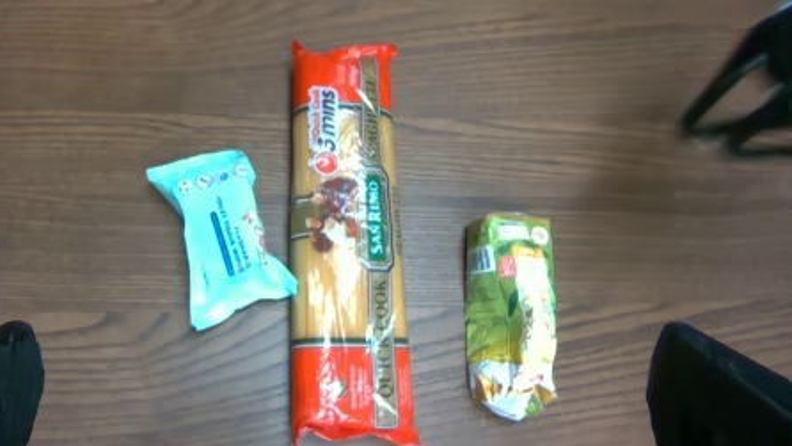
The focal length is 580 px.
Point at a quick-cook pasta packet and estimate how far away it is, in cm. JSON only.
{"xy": [352, 374], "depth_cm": 38.6}
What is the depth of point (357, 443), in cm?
39.9
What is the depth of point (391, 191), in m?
0.45
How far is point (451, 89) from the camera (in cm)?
52.4
